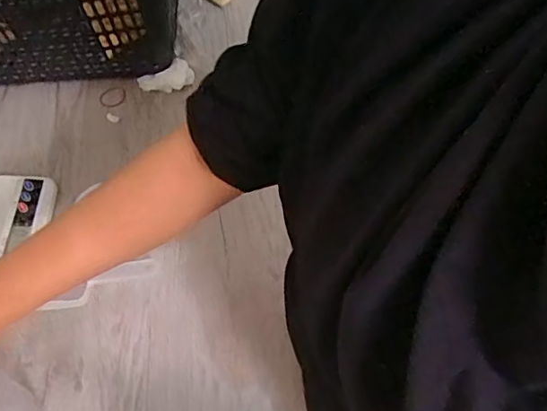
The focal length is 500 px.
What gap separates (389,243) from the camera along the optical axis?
0.215 metres

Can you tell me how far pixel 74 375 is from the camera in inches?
19.30

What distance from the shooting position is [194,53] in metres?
0.694

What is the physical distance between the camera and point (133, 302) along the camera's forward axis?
0.526 meters

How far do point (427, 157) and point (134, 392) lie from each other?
1.309 feet

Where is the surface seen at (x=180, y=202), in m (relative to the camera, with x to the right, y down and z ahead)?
(-0.067, -0.002, 0.358)

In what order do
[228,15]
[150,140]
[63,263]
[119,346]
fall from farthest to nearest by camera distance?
[228,15], [150,140], [119,346], [63,263]

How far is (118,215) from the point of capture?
34.2cm

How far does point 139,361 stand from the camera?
0.500m

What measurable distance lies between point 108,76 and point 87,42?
67 millimetres

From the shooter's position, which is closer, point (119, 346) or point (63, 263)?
point (63, 263)

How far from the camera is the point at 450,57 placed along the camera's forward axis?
20.2 cm

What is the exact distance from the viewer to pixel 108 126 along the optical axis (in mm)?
643

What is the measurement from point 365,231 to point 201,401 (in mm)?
324

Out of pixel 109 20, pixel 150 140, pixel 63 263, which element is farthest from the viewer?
pixel 150 140

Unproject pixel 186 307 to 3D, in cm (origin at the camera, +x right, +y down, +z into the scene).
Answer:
(-9.2, 10.6, 52.0)

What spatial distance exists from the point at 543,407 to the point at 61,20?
601mm

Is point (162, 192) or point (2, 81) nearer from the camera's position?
point (162, 192)

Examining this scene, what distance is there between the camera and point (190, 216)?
369 millimetres

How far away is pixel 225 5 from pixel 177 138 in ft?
1.520

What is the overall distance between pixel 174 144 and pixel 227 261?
0.218 metres

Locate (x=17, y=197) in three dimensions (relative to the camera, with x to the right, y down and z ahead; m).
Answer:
(-0.302, -0.009, 0.569)

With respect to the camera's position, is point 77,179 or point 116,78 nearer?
point 77,179
